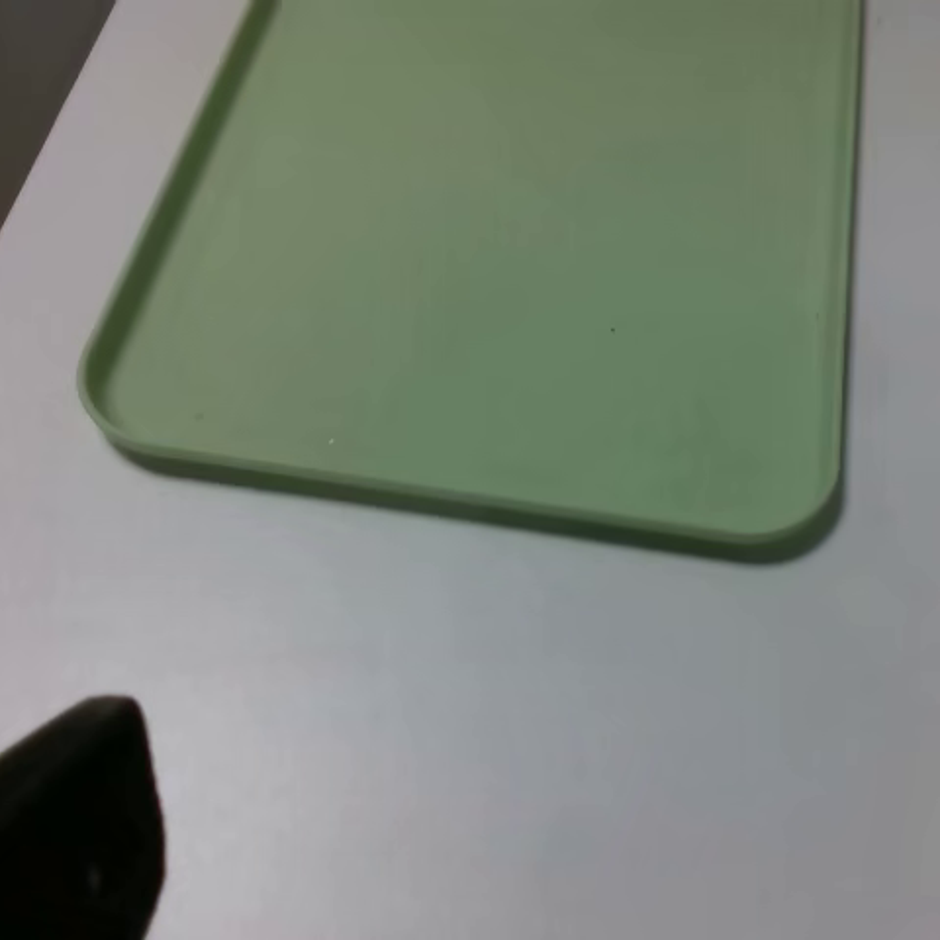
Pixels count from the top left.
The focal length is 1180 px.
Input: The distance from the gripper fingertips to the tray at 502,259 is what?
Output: approx. 34.3 cm
